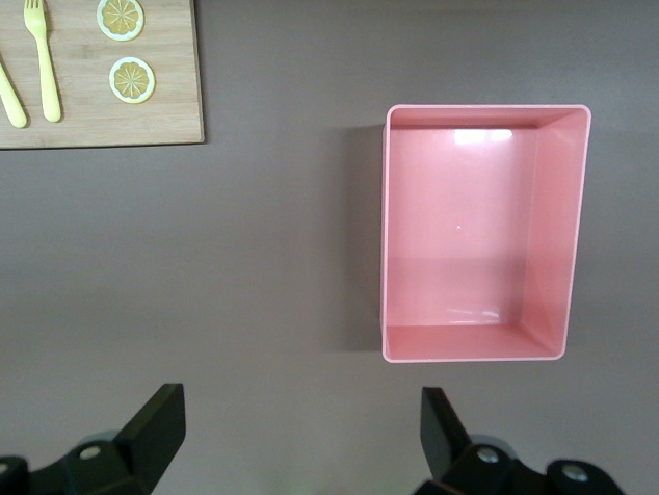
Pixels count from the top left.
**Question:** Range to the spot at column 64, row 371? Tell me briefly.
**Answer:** Its depth is about 63.2 cm.

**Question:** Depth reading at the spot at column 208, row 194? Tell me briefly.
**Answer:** That's 58.3 cm.

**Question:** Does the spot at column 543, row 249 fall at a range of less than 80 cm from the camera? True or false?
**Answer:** true

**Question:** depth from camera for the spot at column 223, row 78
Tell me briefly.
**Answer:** Looks like 55.3 cm.

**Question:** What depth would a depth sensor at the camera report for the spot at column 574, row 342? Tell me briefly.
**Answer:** Maybe 62.4 cm.

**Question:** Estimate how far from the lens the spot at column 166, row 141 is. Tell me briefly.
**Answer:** I'd estimate 56.1 cm.

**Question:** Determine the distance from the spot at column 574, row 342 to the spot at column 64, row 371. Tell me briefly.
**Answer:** The distance is about 80.4 cm.

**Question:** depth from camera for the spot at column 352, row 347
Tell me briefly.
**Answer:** Looks like 62.6 cm.

